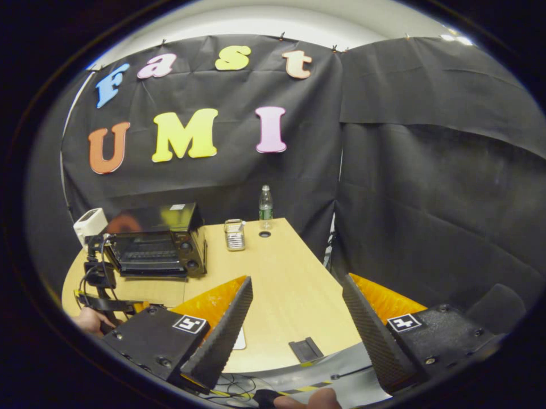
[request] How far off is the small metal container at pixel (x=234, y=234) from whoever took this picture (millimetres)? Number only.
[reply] 705
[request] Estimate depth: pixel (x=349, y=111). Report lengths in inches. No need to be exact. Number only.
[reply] 36
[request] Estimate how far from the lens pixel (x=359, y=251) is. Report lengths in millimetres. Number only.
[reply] 973
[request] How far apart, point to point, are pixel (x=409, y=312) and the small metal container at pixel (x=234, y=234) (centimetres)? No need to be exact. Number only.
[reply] 68
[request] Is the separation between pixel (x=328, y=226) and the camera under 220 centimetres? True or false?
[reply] True
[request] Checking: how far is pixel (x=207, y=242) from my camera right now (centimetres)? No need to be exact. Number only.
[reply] 72
